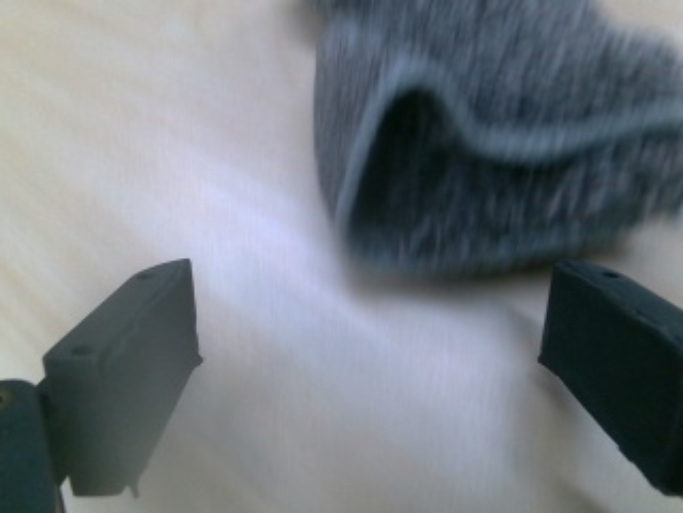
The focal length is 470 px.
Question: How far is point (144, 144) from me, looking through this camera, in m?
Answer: approx. 0.181 metres

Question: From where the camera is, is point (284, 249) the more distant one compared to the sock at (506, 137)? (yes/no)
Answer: yes

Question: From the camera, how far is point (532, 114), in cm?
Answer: approx. 13.3 centimetres

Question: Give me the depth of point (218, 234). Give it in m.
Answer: approx. 0.161 metres

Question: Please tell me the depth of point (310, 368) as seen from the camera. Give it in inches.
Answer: approx. 5.5 inches

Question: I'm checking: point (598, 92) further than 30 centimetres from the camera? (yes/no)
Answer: no

